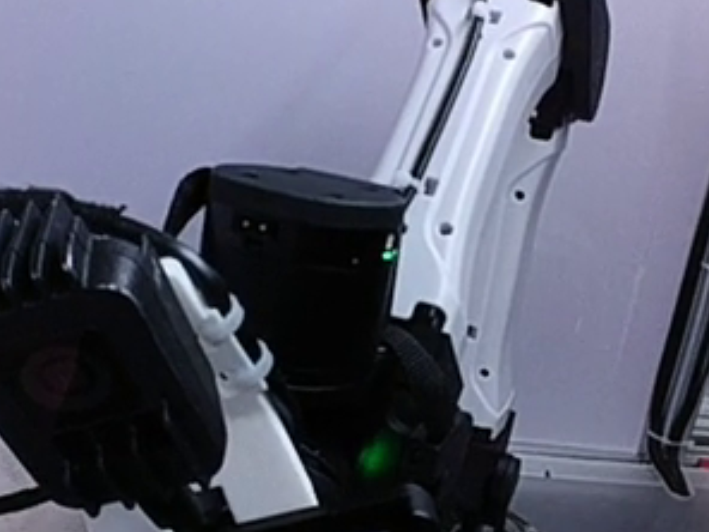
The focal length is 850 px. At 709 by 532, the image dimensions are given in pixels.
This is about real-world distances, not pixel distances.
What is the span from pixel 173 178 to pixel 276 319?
0.527 metres

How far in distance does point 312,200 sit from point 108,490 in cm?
10.3

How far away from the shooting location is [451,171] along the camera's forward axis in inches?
13.46

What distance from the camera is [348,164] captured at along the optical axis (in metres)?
0.724

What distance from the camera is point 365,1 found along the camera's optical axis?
67.9 centimetres

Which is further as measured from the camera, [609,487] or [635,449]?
[635,449]

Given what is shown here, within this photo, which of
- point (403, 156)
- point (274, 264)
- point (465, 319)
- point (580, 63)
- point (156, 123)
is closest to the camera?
point (274, 264)

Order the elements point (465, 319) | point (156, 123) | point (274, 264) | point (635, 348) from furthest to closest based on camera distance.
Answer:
point (635, 348)
point (156, 123)
point (465, 319)
point (274, 264)

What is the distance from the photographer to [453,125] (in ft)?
1.157

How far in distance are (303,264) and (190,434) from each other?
0.309 feet

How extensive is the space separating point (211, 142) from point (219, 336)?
587 mm

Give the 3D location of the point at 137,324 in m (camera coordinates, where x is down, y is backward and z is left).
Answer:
(0.009, -0.122, 0.032)

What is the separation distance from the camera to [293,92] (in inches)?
27.74

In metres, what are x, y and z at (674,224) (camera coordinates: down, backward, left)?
(-0.037, -0.737, -0.292)

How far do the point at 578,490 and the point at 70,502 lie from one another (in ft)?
2.183

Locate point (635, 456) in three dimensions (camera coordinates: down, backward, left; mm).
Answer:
(189, -797, -280)

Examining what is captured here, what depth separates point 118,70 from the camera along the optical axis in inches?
27.54

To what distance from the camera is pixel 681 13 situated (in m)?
0.676

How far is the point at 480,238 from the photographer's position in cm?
34.3

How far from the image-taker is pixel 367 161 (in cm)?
72.3

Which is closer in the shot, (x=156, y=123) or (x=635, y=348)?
(x=156, y=123)

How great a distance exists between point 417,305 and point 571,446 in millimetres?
554
